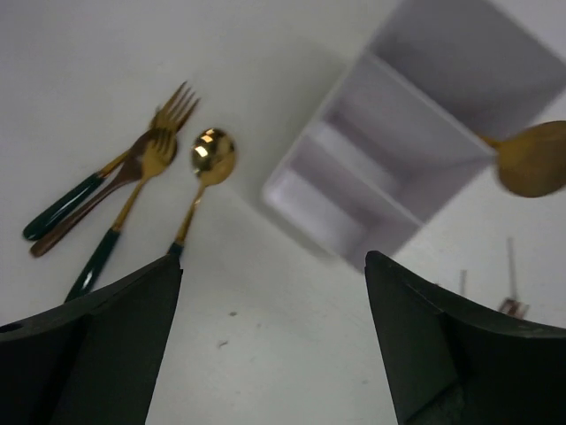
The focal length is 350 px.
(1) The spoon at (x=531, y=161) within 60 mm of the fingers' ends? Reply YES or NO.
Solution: NO
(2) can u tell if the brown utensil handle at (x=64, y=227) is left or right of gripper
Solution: left
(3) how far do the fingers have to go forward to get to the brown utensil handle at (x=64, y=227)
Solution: ~10.1 cm
